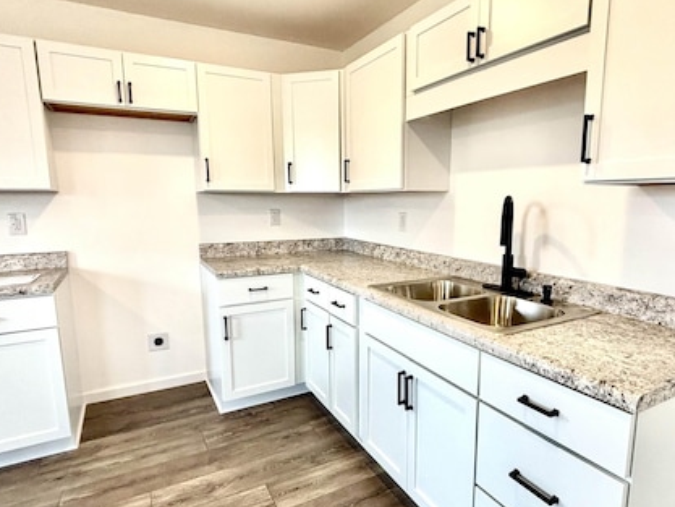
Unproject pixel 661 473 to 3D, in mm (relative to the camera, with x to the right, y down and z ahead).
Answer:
(765, 518, 937)

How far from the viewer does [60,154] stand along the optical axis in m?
2.62

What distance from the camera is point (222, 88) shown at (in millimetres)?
2654

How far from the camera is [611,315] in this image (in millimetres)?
1444

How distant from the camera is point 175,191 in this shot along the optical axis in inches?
114

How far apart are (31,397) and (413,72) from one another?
243 centimetres

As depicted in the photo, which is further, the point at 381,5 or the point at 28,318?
the point at 381,5

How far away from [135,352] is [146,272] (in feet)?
1.78

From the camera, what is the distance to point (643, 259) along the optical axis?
138 centimetres

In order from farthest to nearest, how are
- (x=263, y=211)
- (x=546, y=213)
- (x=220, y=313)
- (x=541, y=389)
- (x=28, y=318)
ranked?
(x=263, y=211) > (x=220, y=313) > (x=28, y=318) > (x=546, y=213) > (x=541, y=389)

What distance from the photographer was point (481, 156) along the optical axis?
205 centimetres

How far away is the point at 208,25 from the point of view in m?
2.86

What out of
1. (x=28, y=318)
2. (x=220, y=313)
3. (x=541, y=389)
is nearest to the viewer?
(x=541, y=389)

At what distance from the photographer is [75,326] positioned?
8.94 feet

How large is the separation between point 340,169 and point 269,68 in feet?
3.28

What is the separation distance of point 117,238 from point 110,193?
0.28 metres

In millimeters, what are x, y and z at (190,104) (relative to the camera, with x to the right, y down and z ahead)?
(-847, -866, 2583)

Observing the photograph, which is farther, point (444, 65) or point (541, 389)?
point (444, 65)

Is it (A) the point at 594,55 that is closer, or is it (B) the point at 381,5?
(A) the point at 594,55

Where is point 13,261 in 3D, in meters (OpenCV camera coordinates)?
(-1.82, 0.05, 2.54)

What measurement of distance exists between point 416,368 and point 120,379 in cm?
221

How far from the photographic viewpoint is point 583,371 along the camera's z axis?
0.96 m

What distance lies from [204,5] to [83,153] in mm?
1122
